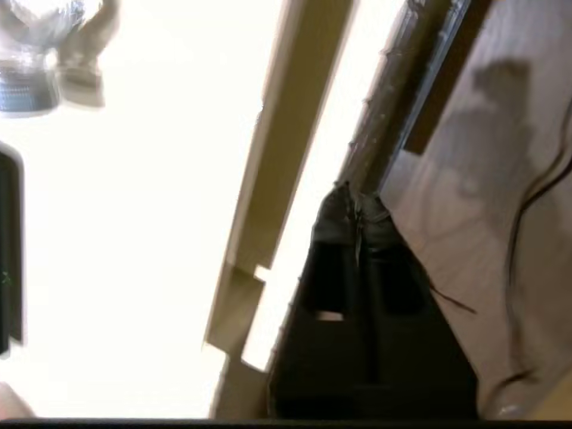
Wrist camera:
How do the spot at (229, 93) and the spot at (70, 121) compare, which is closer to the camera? The spot at (229, 93).
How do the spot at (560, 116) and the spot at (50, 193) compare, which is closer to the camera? The spot at (50, 193).
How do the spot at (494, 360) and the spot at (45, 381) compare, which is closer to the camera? The spot at (45, 381).
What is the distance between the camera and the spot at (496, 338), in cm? Roughly 65.7 cm.
